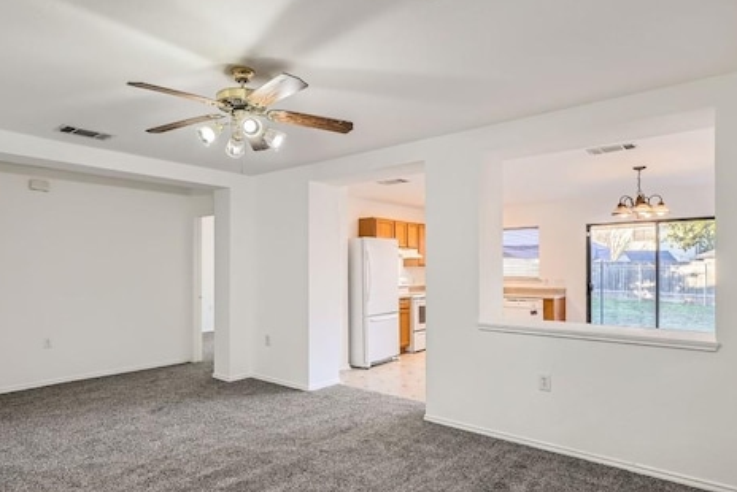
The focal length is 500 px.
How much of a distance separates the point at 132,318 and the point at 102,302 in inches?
17.1

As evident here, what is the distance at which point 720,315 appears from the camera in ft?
9.99

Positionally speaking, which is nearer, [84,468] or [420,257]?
[84,468]

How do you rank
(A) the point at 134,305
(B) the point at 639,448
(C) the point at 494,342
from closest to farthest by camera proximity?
(B) the point at 639,448 < (C) the point at 494,342 < (A) the point at 134,305

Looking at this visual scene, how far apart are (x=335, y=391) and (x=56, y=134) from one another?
3560 millimetres

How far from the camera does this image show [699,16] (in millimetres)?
2324

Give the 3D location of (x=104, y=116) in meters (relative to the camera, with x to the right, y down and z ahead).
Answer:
(-1.95, -0.95, 3.56)

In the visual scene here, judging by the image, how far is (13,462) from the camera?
3169mm

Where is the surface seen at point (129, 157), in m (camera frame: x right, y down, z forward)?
(-2.34, -0.86, 4.72)

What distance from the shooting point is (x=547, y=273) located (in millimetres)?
8420

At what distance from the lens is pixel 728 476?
2.99 metres

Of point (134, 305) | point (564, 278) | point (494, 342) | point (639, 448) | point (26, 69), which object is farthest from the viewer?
point (564, 278)

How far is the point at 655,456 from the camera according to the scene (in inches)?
127

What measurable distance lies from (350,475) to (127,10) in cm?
281

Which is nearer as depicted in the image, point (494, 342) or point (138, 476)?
point (138, 476)

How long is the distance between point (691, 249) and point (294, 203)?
576cm

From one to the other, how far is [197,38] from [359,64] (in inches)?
33.7

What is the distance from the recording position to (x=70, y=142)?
4.24 metres

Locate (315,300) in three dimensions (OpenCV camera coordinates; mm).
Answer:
(-596, 605, 5401)

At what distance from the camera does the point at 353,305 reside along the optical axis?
654cm

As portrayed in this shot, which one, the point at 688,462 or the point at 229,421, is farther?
the point at 229,421

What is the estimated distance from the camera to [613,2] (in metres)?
2.16

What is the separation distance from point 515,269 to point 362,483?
6.50 m
